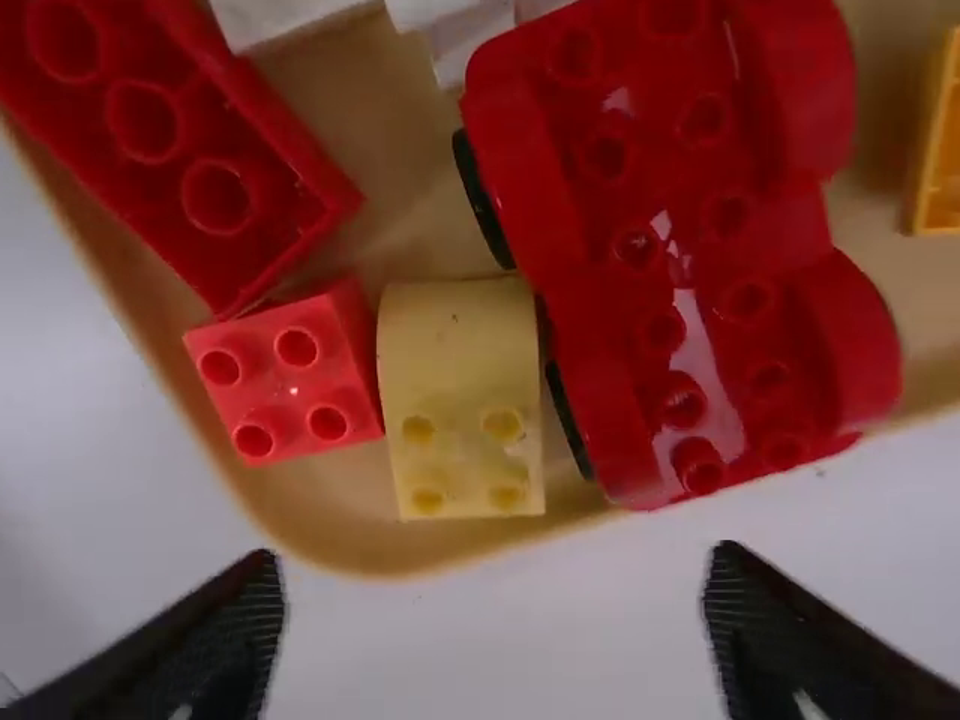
- Please say distance from gripper finger tip until the long red block seen at (182, 143).
A. 13 inches
B. 4 inches
C. 7 inches
- B.
- Does the TCP fall short of the small red block seen at (287, 371) after 0.68 inches along its heading?
A. No
B. Yes
- B.
- Which way is the small red block seen at (287, 371) from the gripper, left or right?
A. right
B. left
- B.
